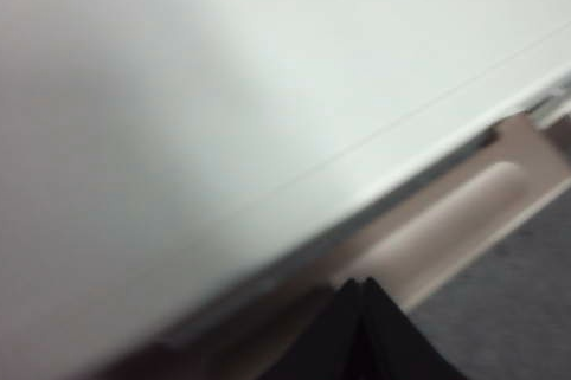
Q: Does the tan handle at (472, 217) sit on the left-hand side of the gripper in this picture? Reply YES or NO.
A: NO.
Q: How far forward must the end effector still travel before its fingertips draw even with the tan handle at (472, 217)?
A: Approx. 1.0 inches.
